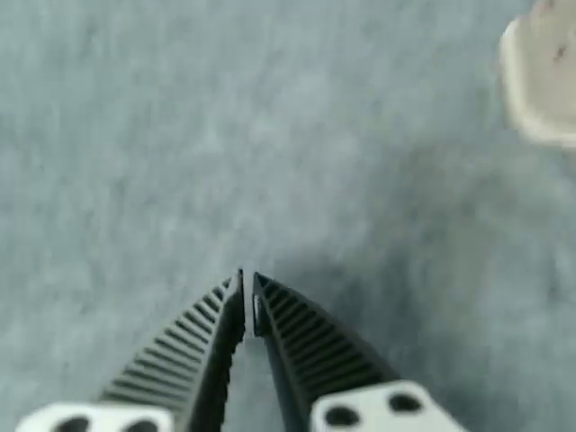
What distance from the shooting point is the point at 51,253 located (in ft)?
0.47

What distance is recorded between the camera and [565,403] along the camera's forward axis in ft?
0.47

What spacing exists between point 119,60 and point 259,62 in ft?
0.17

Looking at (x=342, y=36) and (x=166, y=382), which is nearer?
(x=166, y=382)

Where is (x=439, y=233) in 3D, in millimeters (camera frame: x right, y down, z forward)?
(58, 8, 149)

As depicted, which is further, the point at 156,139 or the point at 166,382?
the point at 156,139

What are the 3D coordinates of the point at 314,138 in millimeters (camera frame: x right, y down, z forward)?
(13, -28, 151)

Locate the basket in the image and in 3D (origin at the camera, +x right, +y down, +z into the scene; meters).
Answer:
(540, 76), at (0.094, -0.049, 0.148)

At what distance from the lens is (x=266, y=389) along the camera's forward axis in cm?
13.7

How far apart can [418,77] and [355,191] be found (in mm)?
50

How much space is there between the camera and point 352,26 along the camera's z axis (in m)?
0.16

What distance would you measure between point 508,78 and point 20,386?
20.4cm

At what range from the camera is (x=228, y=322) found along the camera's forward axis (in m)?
0.10

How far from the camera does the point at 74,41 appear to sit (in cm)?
15.3

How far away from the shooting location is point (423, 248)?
148 mm

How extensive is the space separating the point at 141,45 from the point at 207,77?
2.7 centimetres

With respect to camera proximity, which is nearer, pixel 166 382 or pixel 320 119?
pixel 166 382

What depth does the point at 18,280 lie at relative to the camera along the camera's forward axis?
14.1cm
